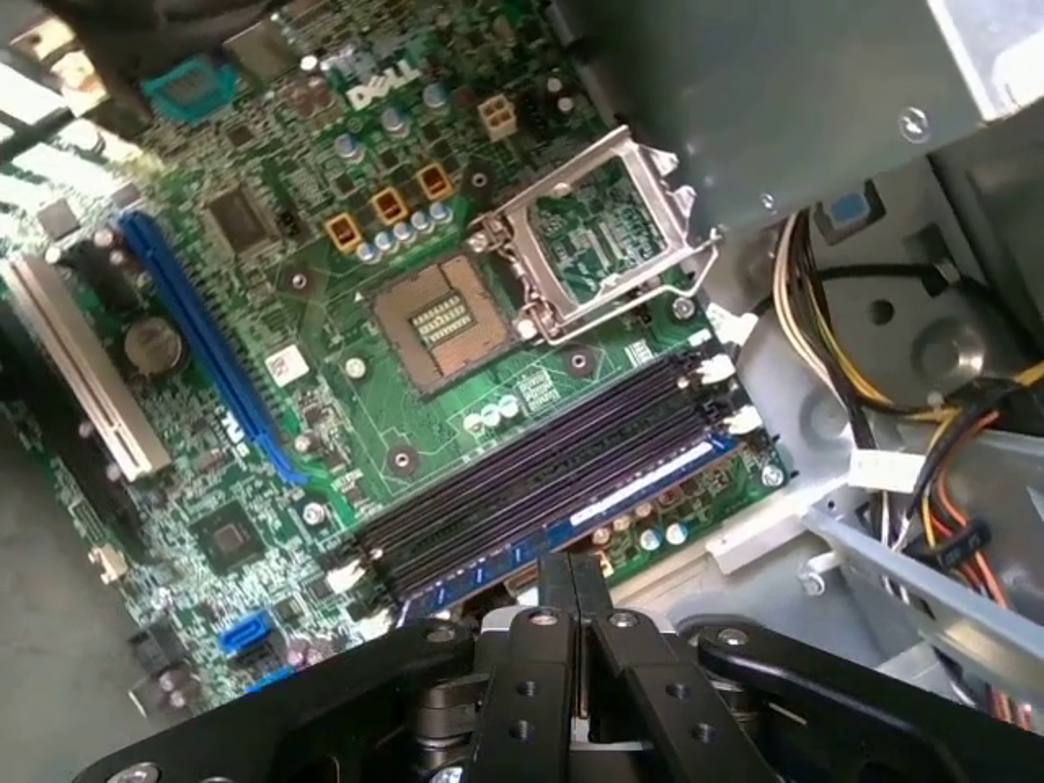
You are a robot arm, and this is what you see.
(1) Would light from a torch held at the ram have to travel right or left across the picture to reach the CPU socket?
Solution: left
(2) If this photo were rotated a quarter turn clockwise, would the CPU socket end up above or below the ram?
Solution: above
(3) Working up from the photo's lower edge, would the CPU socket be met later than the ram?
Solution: yes
